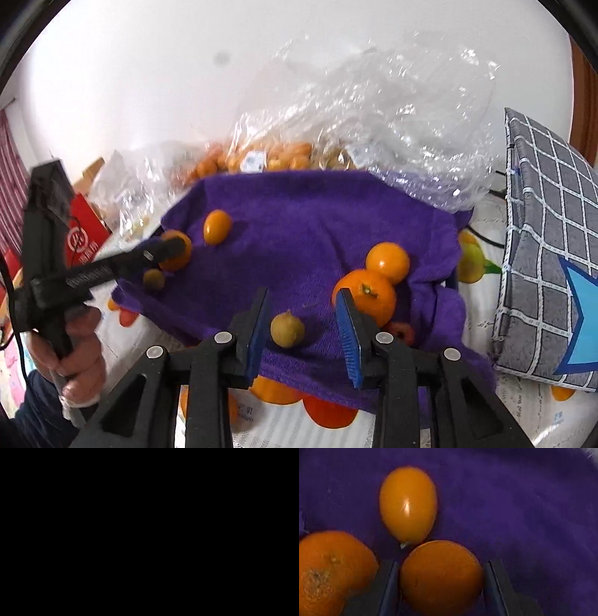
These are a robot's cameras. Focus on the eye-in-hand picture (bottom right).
true distance the glossy kumquat at (408, 505) to the purple terry towel at (499, 479):
10.7 cm
the glossy kumquat at (408, 505)_width:
3.1 cm
more remote of the purple terry towel at (499, 479) and the glossy kumquat at (408, 505):
The purple terry towel
